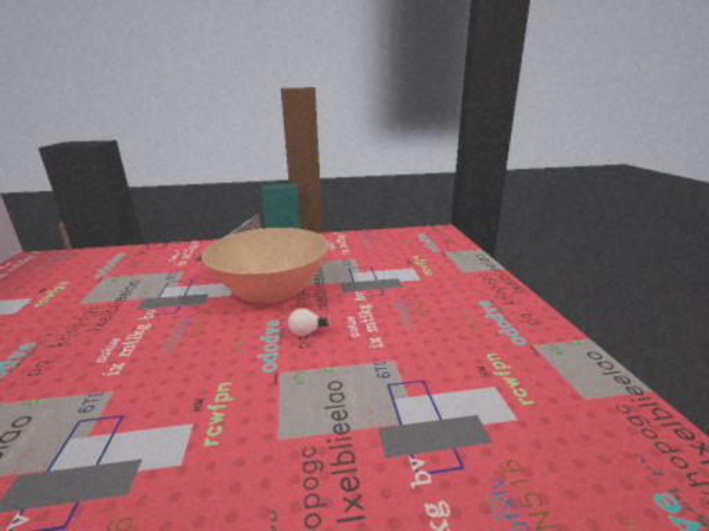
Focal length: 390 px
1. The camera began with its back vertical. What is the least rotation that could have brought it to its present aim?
approximately 24°
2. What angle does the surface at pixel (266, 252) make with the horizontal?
approximately 57°
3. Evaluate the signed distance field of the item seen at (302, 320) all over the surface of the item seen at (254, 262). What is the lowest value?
approximately 0.049m
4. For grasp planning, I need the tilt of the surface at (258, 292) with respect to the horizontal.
approximately 56°
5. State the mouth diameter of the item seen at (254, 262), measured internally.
approximately 0.173m
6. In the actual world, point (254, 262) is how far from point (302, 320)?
approximately 0.213m
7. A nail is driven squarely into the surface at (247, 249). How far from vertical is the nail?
approximately 59°
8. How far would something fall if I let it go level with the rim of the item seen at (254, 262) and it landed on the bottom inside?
approximately 0.058m
